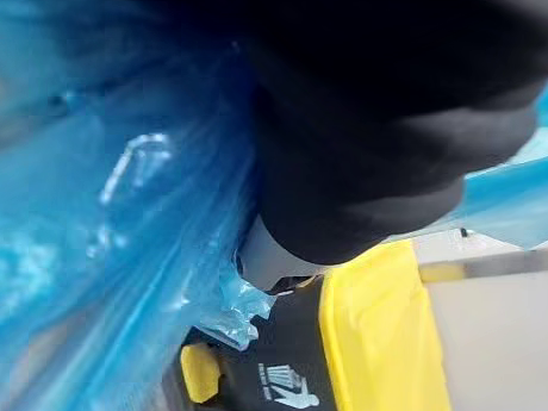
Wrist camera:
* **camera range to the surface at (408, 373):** 52.1 centimetres
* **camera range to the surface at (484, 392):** 69.5 centimetres
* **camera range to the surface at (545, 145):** 11.2 centimetres
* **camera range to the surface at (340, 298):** 46.5 centimetres
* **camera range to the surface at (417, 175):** 6.5 centimetres
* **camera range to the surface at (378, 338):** 47.8 centimetres
